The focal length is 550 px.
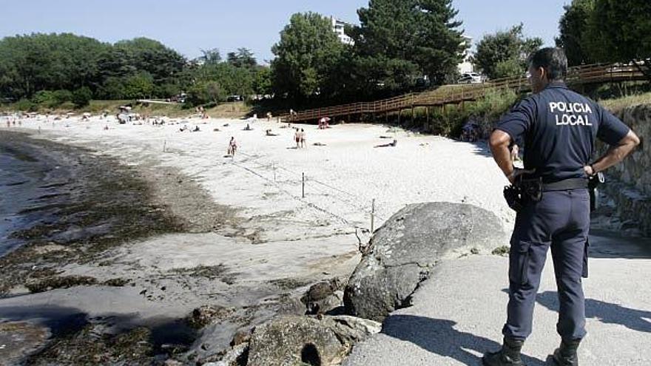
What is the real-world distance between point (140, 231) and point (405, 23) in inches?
1477

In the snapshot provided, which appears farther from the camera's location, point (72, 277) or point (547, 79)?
point (72, 277)

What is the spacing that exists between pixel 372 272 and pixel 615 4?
21500mm

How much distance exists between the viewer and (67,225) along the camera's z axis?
16984mm

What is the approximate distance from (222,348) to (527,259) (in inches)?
182

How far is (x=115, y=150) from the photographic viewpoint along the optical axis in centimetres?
3969

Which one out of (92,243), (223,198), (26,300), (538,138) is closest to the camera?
(538,138)

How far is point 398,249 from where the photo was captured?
6.99 metres

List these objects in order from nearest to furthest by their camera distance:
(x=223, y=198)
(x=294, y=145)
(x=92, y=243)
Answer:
(x=92, y=243) → (x=223, y=198) → (x=294, y=145)

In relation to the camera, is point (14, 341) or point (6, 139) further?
point (6, 139)

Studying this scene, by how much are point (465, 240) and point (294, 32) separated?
54.0m

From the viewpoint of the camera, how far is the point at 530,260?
402 cm

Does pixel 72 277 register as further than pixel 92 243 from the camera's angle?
No

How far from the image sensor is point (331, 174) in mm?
22062

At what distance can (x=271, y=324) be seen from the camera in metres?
5.41

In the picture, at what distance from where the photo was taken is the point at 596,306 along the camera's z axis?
5.46 metres

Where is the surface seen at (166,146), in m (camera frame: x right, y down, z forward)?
(-11.18, -2.55, 38.88)

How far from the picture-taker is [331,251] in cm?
1230

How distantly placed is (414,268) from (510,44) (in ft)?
152

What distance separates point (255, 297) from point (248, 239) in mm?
4263

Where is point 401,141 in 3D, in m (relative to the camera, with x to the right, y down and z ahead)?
(4.38, -2.39, 31.89)

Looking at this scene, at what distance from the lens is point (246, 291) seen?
33.3ft

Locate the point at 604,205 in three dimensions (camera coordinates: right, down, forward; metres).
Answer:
(6.89, 0.57, 13.60)
